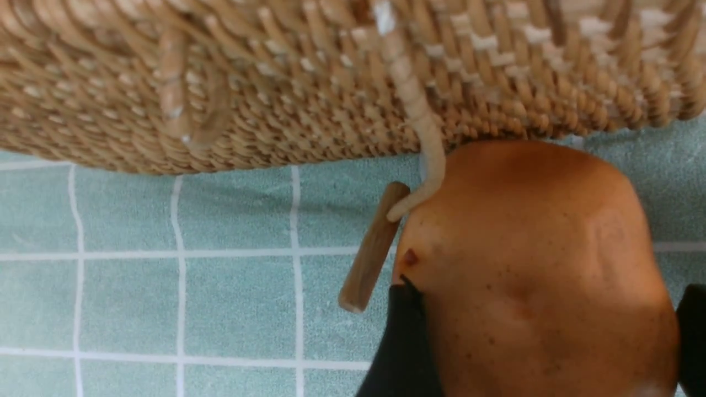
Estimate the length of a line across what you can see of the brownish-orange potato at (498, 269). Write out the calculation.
Real size ≈ 5.4 cm
Edge pixels: (394, 269), (658, 269)
Apparent size = 658 - 394 = 264 px
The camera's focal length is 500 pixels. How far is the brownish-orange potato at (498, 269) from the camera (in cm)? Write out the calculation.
Depth = focal length × real size / apparent size = 500 × 5.4 / 264 = 10.2 cm
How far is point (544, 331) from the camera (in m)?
0.098
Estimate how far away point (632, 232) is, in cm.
10.0
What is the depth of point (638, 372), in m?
0.094
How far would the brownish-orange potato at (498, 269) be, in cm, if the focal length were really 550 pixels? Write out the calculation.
Depth = focal length × real size / apparent size = 550 × 5.4 / 264 = 11.2 cm
